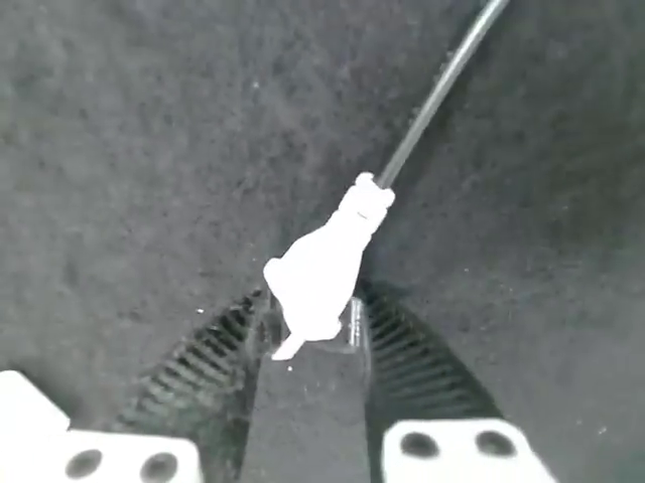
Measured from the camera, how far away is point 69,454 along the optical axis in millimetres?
73

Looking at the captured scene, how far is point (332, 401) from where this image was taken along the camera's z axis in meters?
0.153

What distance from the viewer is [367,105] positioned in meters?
0.100

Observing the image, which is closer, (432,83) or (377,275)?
(432,83)

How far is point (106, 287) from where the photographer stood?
129 mm

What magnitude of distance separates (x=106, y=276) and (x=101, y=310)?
0.013m

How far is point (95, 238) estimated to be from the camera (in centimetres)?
12.0

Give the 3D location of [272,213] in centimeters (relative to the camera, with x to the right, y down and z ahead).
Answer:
(-1.1, -0.5, 11.5)

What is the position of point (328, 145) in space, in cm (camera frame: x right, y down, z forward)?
(0.3, -2.0, 10.5)

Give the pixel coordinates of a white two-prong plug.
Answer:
(320, 270)

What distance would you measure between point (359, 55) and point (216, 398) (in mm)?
74

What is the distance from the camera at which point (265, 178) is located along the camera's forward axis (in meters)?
0.110

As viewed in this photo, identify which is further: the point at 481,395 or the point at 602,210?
the point at 602,210

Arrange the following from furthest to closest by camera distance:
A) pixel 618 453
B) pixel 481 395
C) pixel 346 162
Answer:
pixel 618 453 → pixel 346 162 → pixel 481 395

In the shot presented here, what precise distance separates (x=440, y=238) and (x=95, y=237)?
3.54 inches

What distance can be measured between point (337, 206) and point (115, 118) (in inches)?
2.16

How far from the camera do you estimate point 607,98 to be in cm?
9.8

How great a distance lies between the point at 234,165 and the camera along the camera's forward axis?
0.355 feet
